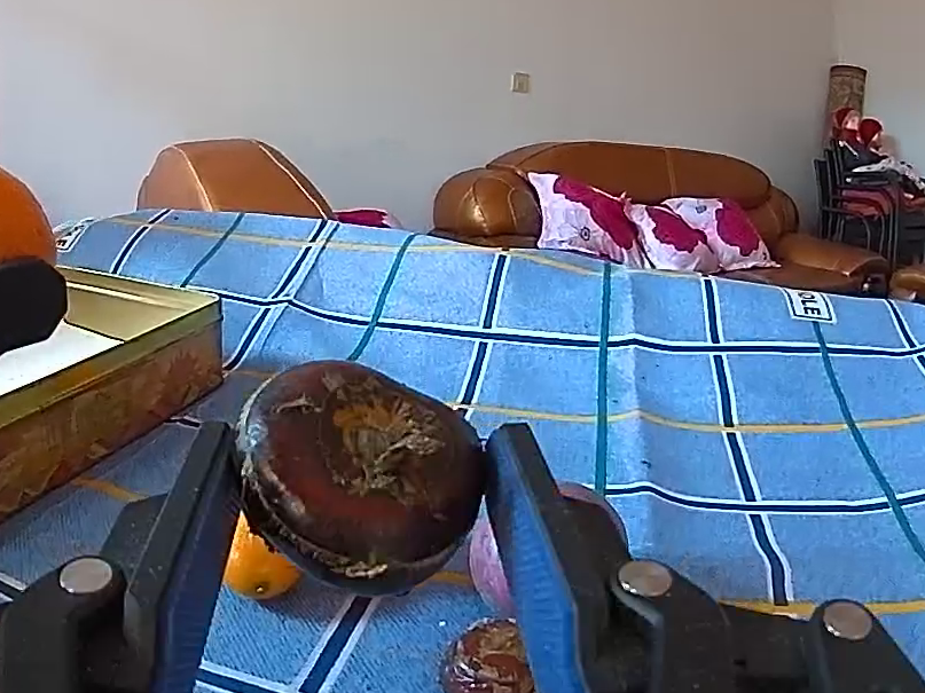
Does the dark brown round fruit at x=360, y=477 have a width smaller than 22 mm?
no
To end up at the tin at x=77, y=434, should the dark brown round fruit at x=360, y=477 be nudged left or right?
left
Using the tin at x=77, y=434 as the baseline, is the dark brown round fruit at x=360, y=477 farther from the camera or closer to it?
closer
